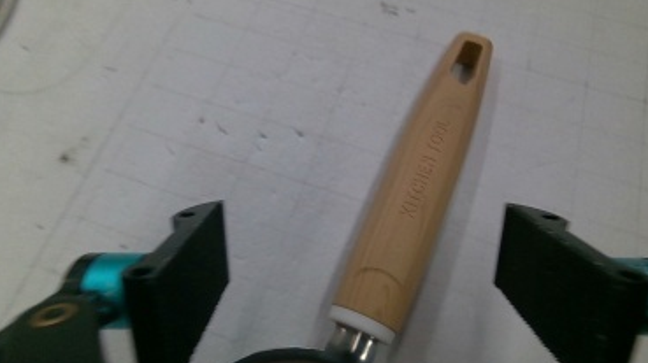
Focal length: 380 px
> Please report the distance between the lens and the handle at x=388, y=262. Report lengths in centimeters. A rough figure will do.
11 centimeters.
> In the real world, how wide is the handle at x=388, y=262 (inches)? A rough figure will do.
1 inch.
